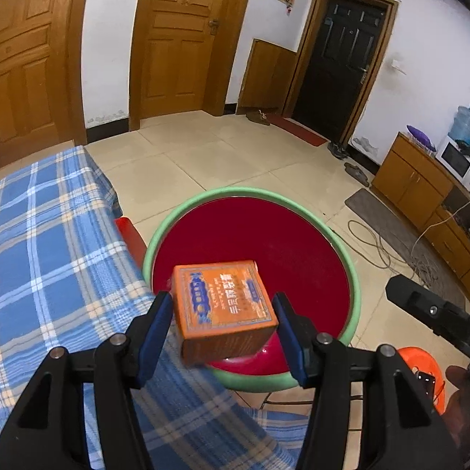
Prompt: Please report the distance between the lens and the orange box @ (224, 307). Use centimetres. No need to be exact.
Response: 10 centimetres.

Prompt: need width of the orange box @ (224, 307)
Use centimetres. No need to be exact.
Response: 5 centimetres.

